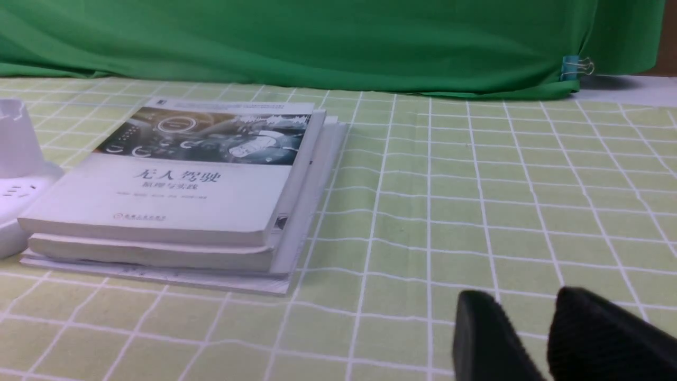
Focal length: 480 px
The photo places the point at x=615, y=315 at a depth of 9.4 cm.
The distance between the camera and the point at x=58, y=226 comes out to 35.8 cm.
Checking the point at x=235, y=108 against the point at x=80, y=265, the farther from the camera turns out to be the point at x=235, y=108.
Comparing the point at x=497, y=339 and the point at x=516, y=26, the more distant object is the point at x=516, y=26.
As the crow flies, the point at x=516, y=26 to the point at x=80, y=265 is 54.3 cm.
The vector from the point at x=235, y=108 to the point at x=615, y=315 has a length of 48.6 cm.
